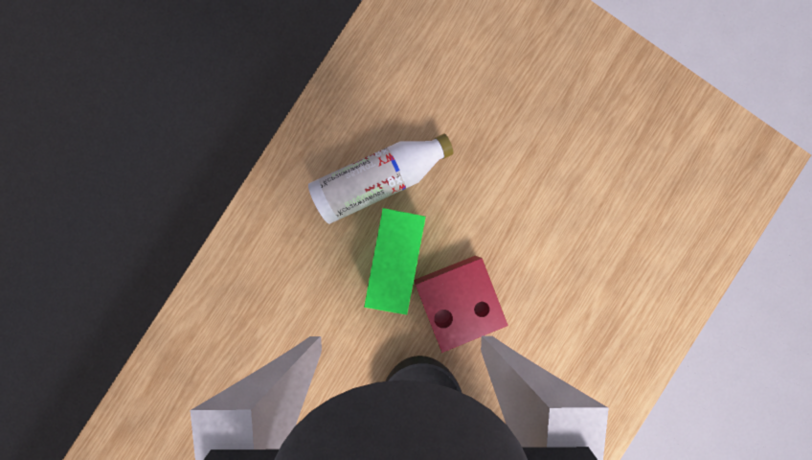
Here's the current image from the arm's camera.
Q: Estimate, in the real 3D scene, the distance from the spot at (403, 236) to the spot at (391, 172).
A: Approximately 7.9 cm
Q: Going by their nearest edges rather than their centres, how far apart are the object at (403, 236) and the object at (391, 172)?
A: Approximately 1.4 cm
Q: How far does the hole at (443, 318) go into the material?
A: Approximately 2.0 cm
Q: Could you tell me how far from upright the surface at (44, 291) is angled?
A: Approximately 0°
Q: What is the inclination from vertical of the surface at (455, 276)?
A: Approximately 90°
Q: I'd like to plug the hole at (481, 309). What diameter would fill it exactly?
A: Approximately 2.1 cm
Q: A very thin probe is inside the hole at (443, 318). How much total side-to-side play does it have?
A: Approximately 2.5 cm
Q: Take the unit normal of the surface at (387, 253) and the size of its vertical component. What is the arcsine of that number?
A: Approximately 90°
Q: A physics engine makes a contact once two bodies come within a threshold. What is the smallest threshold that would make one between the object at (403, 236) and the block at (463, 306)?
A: Approximately 0.7 cm
